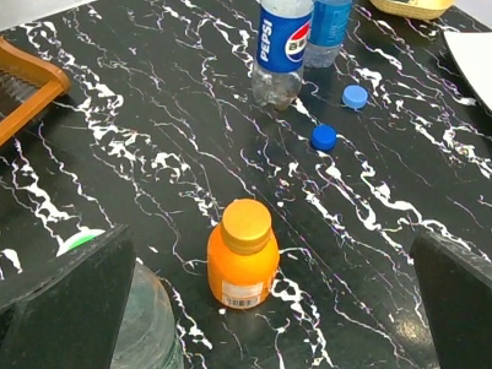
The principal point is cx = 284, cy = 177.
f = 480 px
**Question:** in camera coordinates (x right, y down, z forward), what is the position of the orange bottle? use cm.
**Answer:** (-3.2, 5.3, 37.4)

